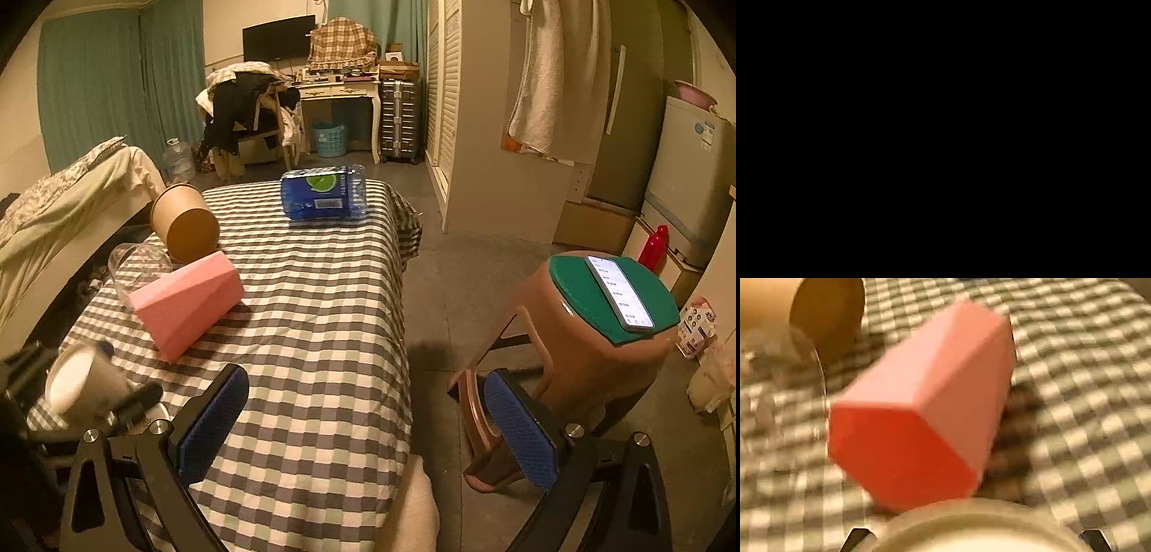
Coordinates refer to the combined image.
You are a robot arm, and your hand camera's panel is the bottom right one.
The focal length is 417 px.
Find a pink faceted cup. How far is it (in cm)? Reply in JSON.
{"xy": [925, 409], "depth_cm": 13.7}
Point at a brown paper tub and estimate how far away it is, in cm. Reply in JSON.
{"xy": [786, 301], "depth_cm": 22.0}
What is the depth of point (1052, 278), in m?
0.319
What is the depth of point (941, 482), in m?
0.155
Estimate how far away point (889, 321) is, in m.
0.301
